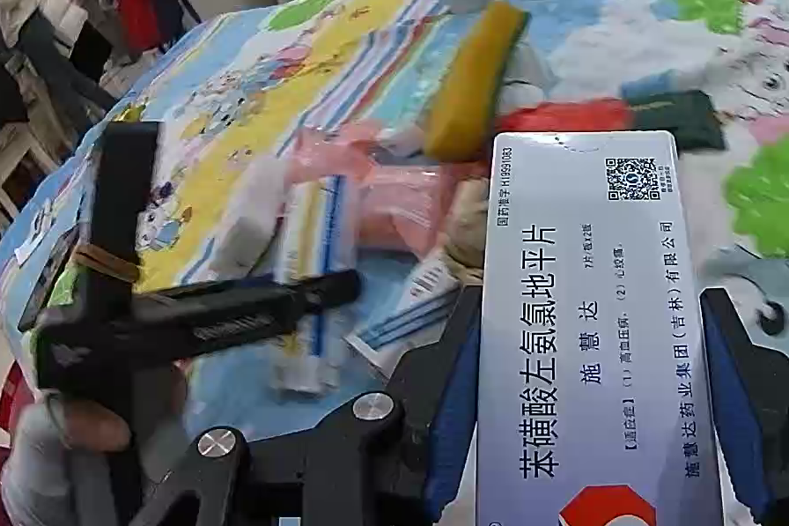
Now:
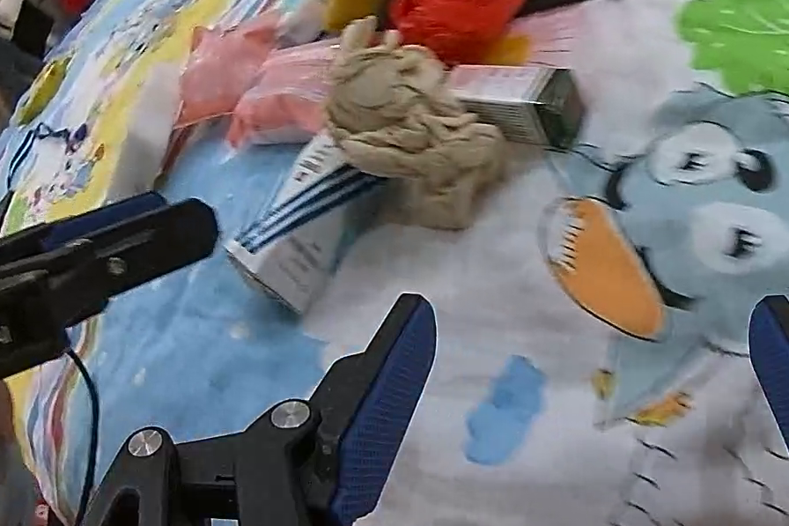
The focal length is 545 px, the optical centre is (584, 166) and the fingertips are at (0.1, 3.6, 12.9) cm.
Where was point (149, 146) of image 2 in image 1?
[259, 232]
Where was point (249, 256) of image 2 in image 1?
[372, 352]
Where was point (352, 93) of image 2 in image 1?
[470, 239]
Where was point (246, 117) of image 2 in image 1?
[353, 225]
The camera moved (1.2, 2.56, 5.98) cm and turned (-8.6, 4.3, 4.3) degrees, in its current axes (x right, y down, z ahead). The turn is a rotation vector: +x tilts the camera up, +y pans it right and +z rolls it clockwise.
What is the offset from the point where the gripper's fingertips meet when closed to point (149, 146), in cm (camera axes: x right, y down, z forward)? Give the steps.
Same point in image 1: (259, 232)
Lens distortion: too large to triangulate
Depth by eye ≈ 22.9 cm
Right of the camera ≈ -24.0 cm
Down from the camera ≈ -1.1 cm
Offset = (right, down, depth) − fingertips = (-24.0, -1.1, 22.9) − (0.1, 3.6, 12.9) = (-24.1, -4.7, 10.0) cm
Would closing now pinch that exact spot? no
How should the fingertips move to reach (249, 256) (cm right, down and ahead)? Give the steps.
Same point in image 1: (372, 352)
Lens distortion: too large to triangulate
Depth by eye ≈ 16.4 cm
Right of the camera ≈ -11.8 cm
Down from the camera ≈ 3.2 cm
Offset = (right, down, depth) − fingertips = (-11.8, 3.2, 16.4) − (0.1, 3.6, 12.9) = (-11.9, -0.4, 3.5) cm
Would closing now pinch that exact spot? no
